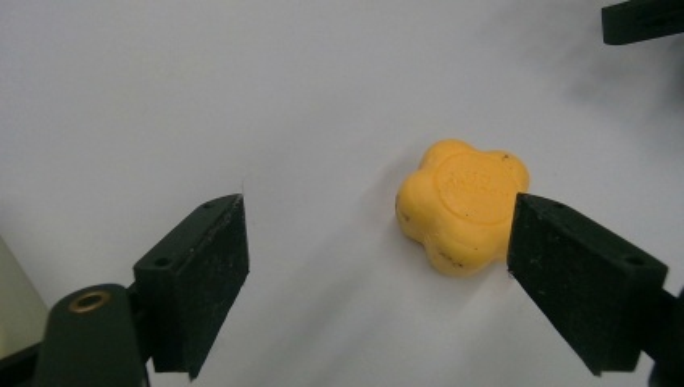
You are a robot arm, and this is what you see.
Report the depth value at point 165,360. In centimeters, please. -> 6.8 centimetres
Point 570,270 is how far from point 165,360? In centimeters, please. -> 8.6 centimetres
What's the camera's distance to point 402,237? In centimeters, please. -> 17.9 centimetres
